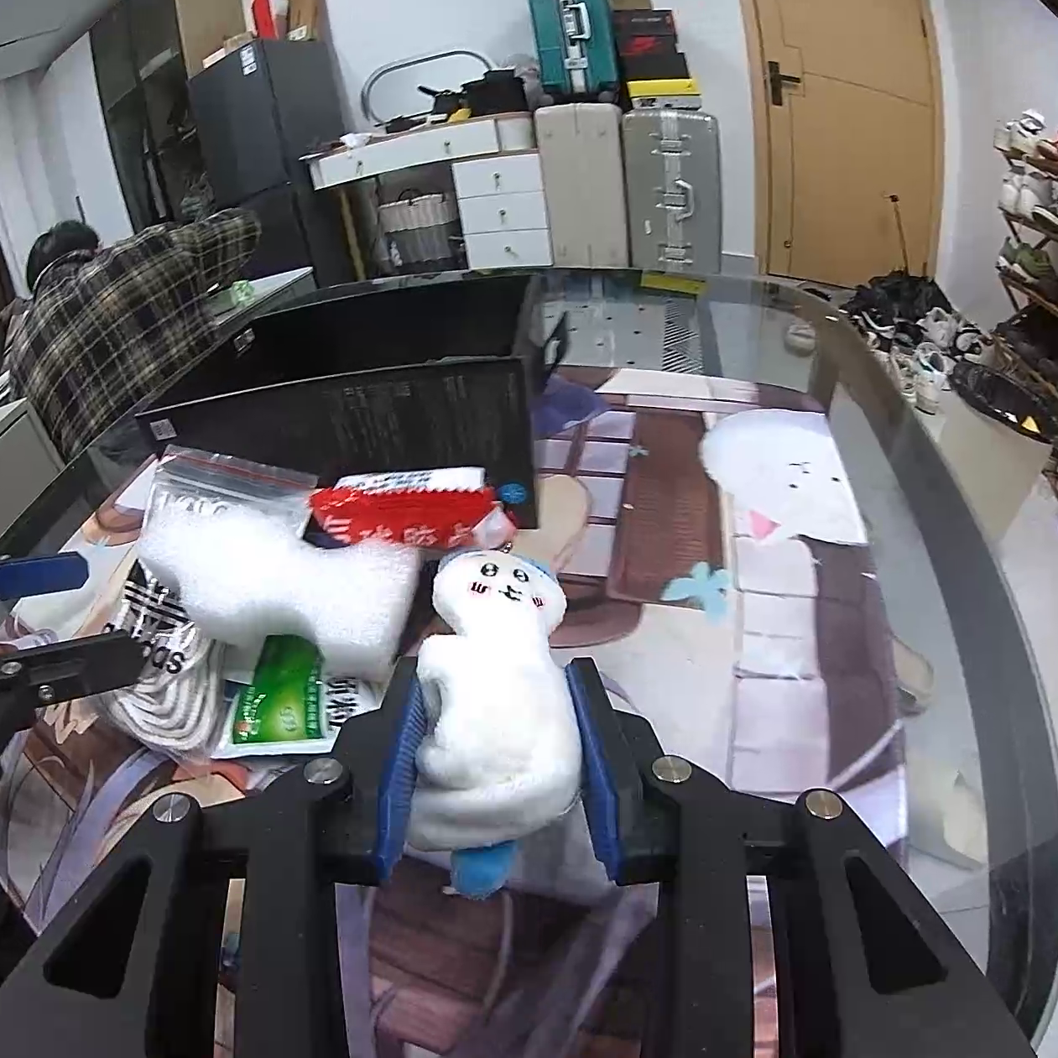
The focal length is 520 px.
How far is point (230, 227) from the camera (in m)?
0.72
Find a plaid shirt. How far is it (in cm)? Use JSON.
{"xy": [113, 325], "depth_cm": 62.2}
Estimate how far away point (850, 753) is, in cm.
11.9
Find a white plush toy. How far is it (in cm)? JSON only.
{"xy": [500, 757], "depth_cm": 8.8}
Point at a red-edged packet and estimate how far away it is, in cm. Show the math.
Pixel: (420, 518)
Endpoints: (412, 489), (412, 544)
Apparent size = 544 - 489 = 55 px
Physical size ~ 1.6 cm
Depth = focal length * physical size / apparent size = 520 * 1.6 / 55 = 15.1 cm
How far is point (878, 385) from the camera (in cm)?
28.1
